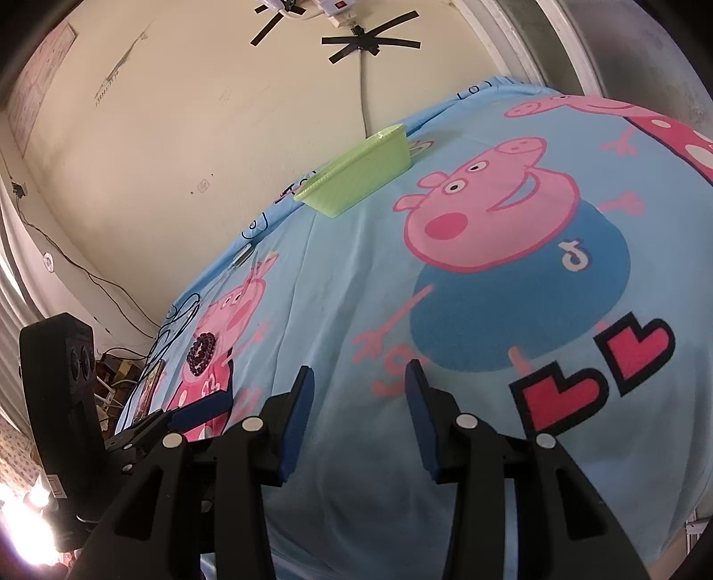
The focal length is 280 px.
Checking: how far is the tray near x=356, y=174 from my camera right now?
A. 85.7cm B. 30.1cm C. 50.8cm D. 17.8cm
B
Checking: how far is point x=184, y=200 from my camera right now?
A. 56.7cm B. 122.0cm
A
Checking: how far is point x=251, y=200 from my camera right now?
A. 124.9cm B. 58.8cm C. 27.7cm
B
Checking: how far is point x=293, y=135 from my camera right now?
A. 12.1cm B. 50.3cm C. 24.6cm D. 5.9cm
B
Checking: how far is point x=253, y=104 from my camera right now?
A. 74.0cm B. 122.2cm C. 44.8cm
C
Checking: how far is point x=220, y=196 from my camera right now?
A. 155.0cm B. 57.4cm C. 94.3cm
B
